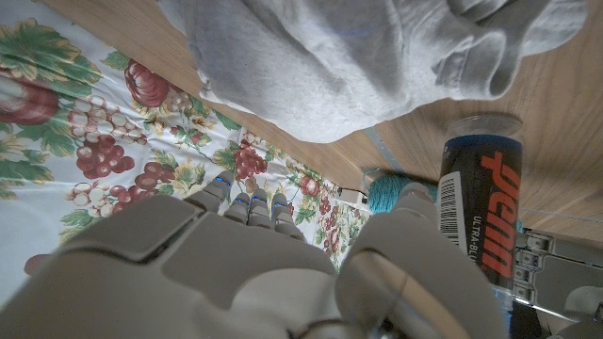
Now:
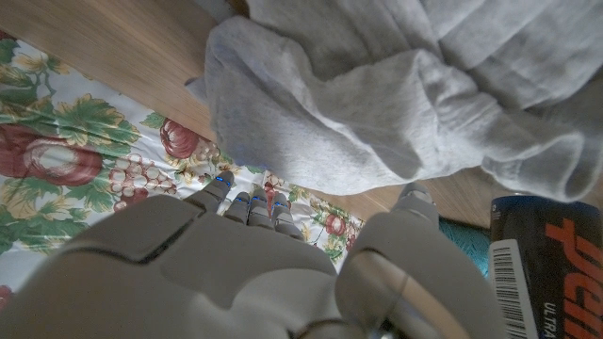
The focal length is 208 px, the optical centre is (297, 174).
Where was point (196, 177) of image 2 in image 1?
[168, 128]
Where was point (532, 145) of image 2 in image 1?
[468, 35]
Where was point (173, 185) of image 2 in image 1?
[143, 136]
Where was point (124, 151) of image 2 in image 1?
[84, 91]
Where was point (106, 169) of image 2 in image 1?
[64, 109]
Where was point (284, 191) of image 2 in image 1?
[260, 150]
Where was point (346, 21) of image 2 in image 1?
out of view
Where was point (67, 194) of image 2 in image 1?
[19, 133]
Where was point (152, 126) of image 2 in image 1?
[115, 67]
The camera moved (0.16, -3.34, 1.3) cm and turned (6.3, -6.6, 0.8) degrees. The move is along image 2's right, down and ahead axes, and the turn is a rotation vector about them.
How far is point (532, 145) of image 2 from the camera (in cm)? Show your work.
In image 1: (468, 35)
Lens distortion: small, but non-square pixels can throw off triangulation
Depth ≈ 6.5 cm
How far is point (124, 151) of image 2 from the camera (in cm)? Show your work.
In image 1: (84, 91)
Lens distortion: small, but non-square pixels can throw off triangulation
Depth ≈ 30.0 cm
